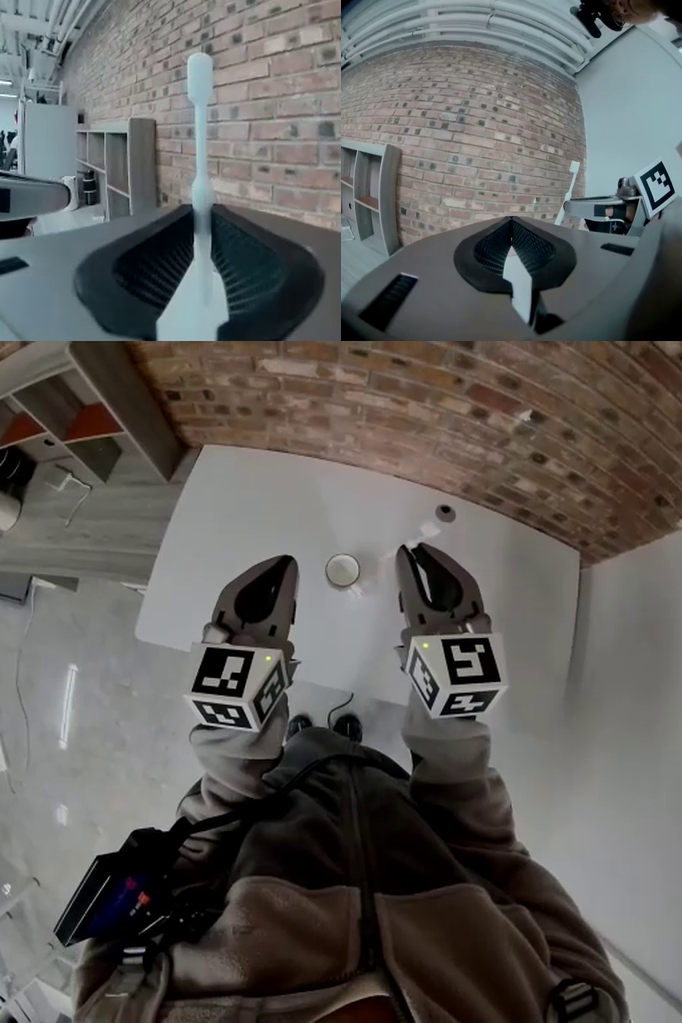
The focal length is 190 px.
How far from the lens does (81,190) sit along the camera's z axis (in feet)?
4.609

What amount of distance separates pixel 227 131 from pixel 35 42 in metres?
3.688

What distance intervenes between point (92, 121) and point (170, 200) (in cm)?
112.7

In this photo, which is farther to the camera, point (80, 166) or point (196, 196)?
point (80, 166)

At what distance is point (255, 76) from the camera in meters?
0.439

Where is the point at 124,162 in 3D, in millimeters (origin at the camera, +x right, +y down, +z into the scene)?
(-250, -35, 1042)

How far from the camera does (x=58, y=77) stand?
10.989 feet

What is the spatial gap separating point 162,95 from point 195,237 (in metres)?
0.743

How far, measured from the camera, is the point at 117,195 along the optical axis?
1048 mm

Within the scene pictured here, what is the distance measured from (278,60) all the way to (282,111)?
0.444ft

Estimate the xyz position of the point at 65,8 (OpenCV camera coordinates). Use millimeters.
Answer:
(-1356, -1804, 1633)

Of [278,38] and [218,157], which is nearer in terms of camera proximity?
[278,38]

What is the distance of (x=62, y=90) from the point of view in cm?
256.9

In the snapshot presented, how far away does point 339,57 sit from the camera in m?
0.269

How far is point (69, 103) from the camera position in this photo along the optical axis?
2.356m

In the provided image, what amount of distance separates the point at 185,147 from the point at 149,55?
51.2 cm

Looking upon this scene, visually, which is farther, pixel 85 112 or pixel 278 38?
pixel 85 112

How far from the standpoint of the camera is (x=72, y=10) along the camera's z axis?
4.526 ft

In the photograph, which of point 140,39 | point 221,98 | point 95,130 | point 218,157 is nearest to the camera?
point 221,98

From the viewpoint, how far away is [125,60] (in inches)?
40.22

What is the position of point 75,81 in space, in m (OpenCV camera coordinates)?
(-1.224, -1.028, 2.099)

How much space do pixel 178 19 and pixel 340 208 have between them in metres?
0.866

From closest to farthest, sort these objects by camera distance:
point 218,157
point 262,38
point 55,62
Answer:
point 262,38 < point 218,157 < point 55,62
